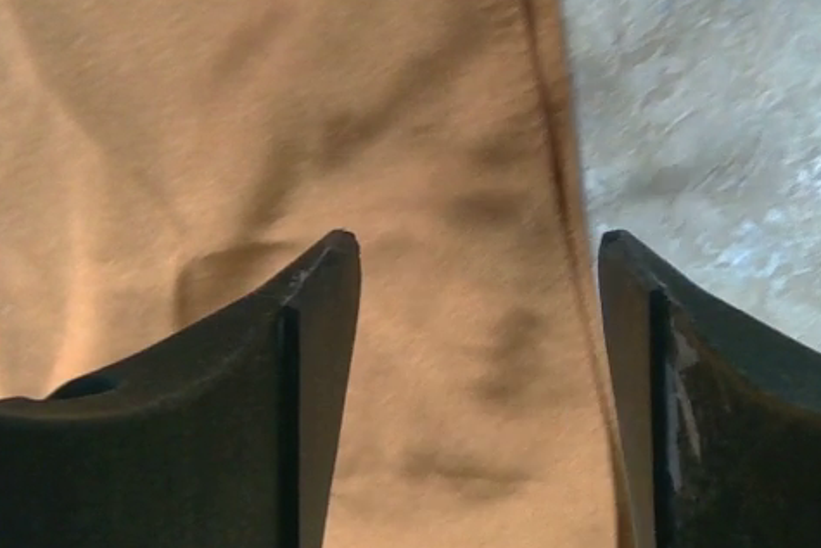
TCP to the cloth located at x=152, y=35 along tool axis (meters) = 0.05
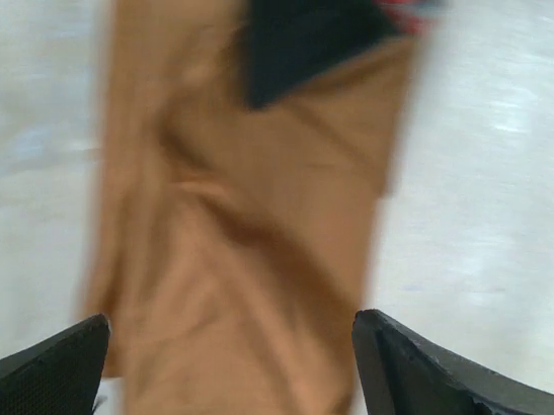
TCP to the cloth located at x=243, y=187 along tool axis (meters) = 0.10
